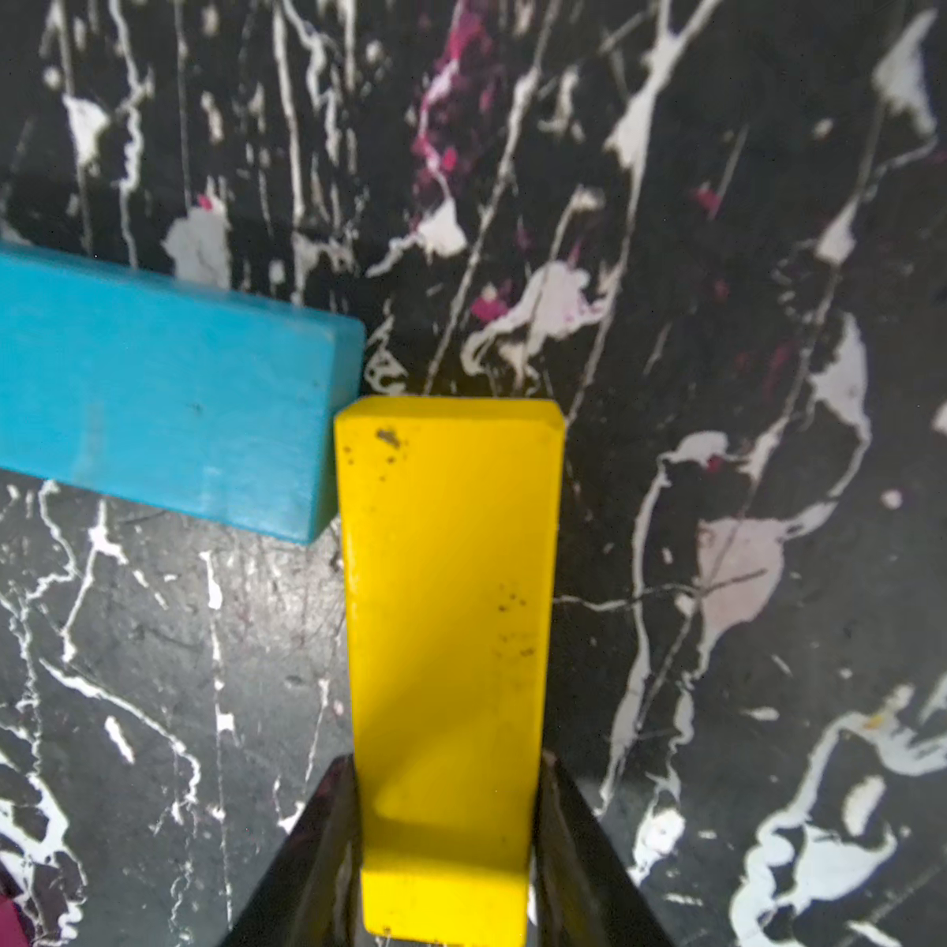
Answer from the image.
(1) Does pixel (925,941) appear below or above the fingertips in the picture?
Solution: below
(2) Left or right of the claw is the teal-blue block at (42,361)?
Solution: left
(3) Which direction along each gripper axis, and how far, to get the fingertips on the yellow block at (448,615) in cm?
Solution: left: 0.1, then up: 3.8, then back: 0.4
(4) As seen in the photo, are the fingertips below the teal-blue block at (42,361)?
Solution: yes
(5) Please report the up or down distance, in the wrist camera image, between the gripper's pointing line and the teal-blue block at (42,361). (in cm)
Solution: up: 6.9
